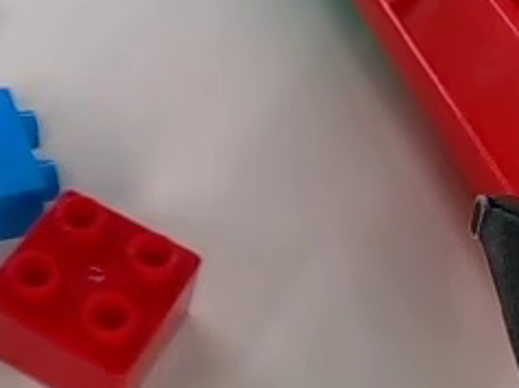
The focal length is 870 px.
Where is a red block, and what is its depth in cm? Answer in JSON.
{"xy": [88, 301], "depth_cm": 15.5}
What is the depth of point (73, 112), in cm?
21.7
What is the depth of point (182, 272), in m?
0.16
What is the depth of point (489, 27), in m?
0.19
